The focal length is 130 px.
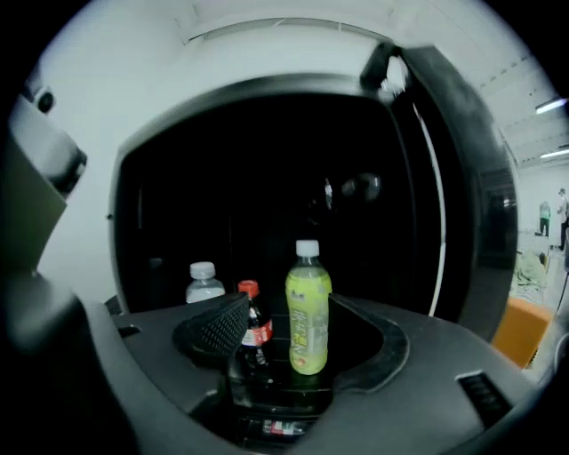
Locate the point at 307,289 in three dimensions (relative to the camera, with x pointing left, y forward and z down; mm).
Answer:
(-25, 150, 73)

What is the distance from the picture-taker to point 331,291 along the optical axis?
157 millimetres

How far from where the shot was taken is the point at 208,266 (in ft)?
0.668

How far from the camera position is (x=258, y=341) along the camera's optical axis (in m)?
0.172

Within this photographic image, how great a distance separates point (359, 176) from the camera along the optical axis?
115 millimetres

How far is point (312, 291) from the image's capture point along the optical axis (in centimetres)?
14.8

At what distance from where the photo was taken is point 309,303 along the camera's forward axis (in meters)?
0.146

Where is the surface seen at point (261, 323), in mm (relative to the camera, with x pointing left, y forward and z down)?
(37, 177, 147)

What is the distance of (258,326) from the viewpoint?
6.83 inches

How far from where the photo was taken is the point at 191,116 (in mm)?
87

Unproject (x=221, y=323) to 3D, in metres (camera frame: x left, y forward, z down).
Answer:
(0.034, 0.058, 0.051)

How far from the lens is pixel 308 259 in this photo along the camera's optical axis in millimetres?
165
